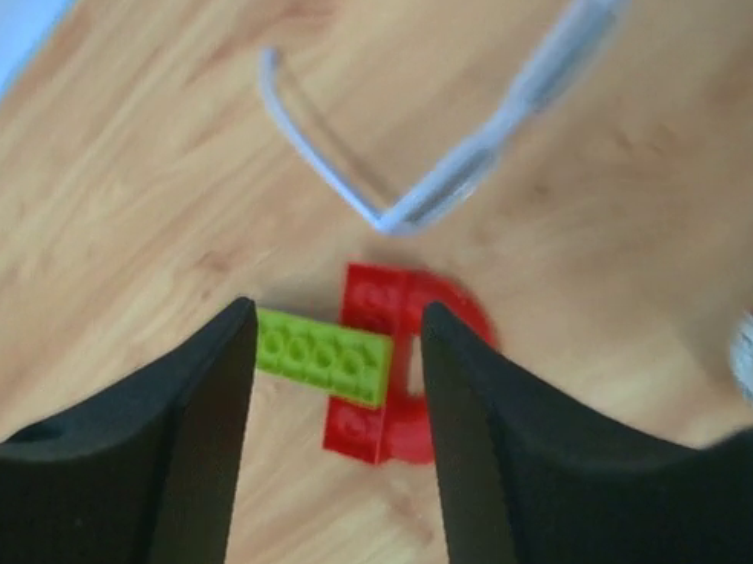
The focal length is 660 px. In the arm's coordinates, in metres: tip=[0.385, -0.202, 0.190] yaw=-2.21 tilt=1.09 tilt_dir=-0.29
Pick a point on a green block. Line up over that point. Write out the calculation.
Green block: at (328, 356)
Spot straight below the gripper: (555, 308)
Error right in the image ≈ -0.103 m
Error up in the image ≈ -0.027 m
Image right, in the arm's axes = (cos(yaw), sin(yaw)) = (cos(-2.21), sin(-2.21)) = (-0.597, -0.803)
Image up, in the arm's axes = (-sin(yaw), cos(yaw)) = (0.803, -0.597)
Move = error right × image right + error up × image up = -0.103 × (-0.597, -0.803) + (-0.027) × (0.803, -0.597) = (0.040, 0.099) m
New position = tip + move = (0.385, -0.202) + (0.040, 0.099) = (0.425, -0.103) m
Length of the move = √(0.040² + 0.099²) = 0.107 m
Already lined up (within 0.02 m)? 0.107 ≥ 0.02, so no
